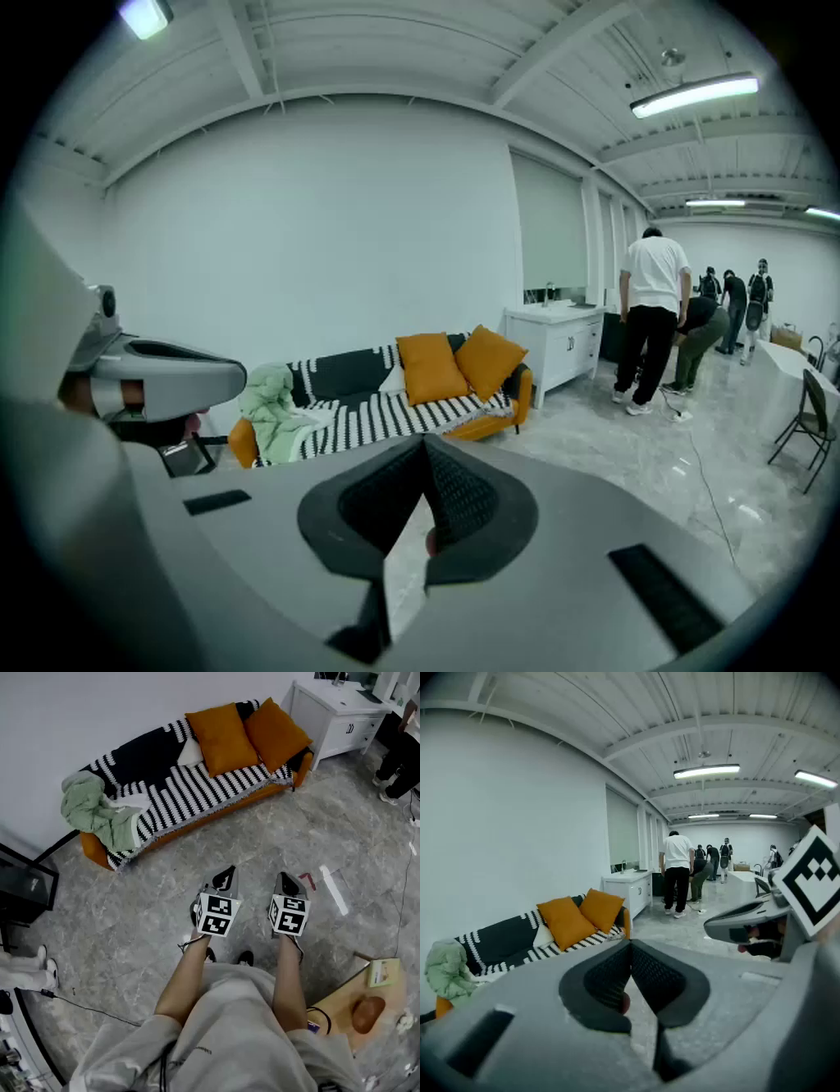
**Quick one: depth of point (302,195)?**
3.6 feet

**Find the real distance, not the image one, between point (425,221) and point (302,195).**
3.0 feet

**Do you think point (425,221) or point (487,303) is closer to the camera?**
point (425,221)

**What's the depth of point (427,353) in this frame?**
4.3 feet

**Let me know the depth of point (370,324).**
4.7 feet

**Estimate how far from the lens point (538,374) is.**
4.9 feet

